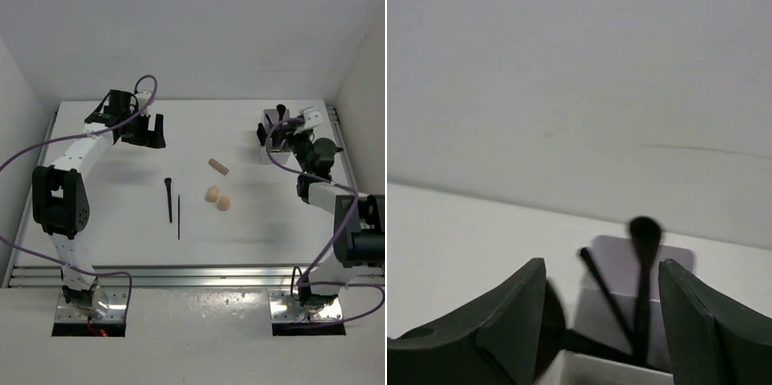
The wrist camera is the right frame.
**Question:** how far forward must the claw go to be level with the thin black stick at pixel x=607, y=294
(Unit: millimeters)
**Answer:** Projected onto the approach axis, the distance from the fingertips to the thin black stick at pixel x=607, y=294 comes to 62 millimeters.

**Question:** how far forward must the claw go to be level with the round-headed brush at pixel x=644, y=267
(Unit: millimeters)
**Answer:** Projected onto the approach axis, the distance from the fingertips to the round-headed brush at pixel x=644, y=267 comes to 64 millimeters.

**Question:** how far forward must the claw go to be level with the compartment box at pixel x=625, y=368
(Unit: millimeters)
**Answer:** Projected onto the approach axis, the distance from the fingertips to the compartment box at pixel x=625, y=368 comes to 7 millimeters.

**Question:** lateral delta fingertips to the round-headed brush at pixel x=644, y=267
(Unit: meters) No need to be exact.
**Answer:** To line the gripper up with the round-headed brush at pixel x=644, y=267, it needs to move 0.03 meters right.

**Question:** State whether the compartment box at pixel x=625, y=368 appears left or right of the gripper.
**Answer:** From the hand's current position, the compartment box at pixel x=625, y=368 is to the right.

